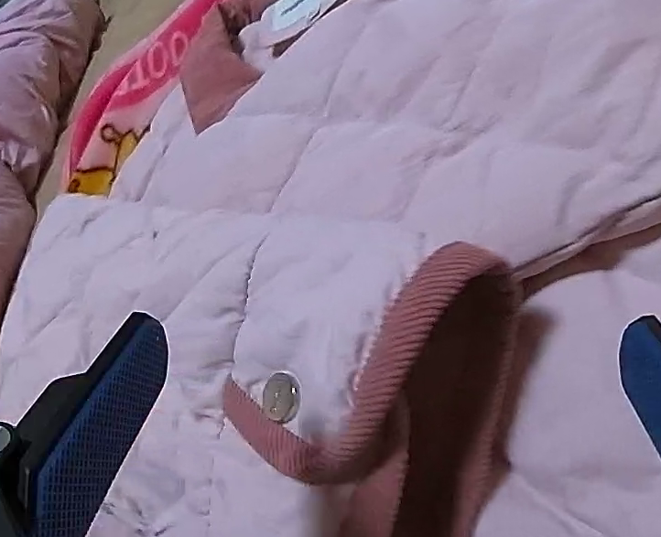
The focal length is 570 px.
**For pixel (488, 384) and pixel (638, 499), whose distance to the camera is larger? Answer in a sentence.**
My answer is pixel (488, 384).

**What is the distance between the camera and pixel (558, 112), in centimetres? Tell me briefly.**
Roughly 16.5 cm.

**Depth estimate for pixel (12, 288), please. Give it in centimetres. Tell me briefly.**
Looks like 83.2 cm.

**Report the depth value at pixel (102, 434). Give it in centimetres. Tell me briefly.**
9.3 cm, roughly.

**What's the z-distance of pixel (489, 10) from the camera, in centimetres? Answer in a sentence.**
It's 19.5 cm away.

**Estimate depth: pixel (640, 93). Give it in centimetres. Tell me briefly.**
Looks like 14.4 cm.

